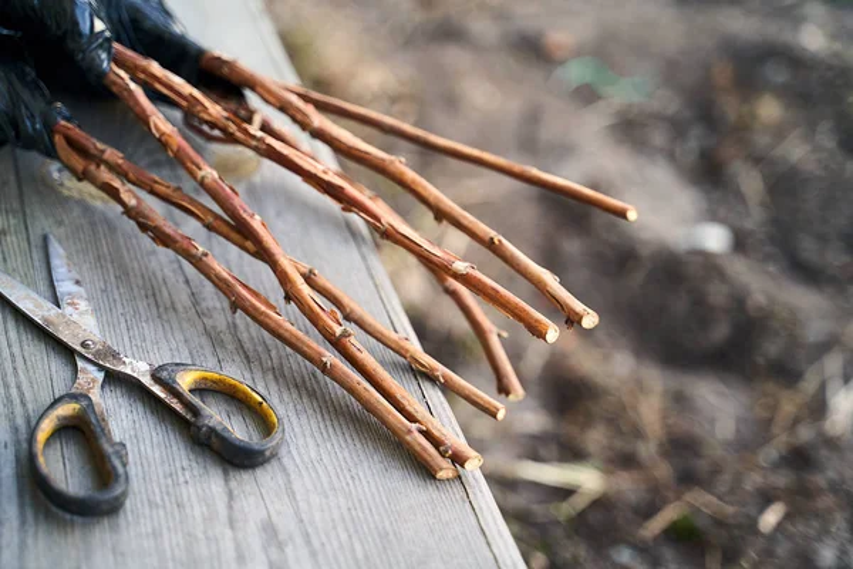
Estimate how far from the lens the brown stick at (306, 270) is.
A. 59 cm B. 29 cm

A. 59 cm

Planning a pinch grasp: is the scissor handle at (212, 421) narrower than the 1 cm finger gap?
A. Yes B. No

B. No

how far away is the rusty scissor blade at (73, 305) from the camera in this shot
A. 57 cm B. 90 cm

A. 57 cm

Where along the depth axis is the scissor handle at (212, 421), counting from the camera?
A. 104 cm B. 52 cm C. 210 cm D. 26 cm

B. 52 cm

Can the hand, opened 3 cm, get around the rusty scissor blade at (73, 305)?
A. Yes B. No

A. Yes

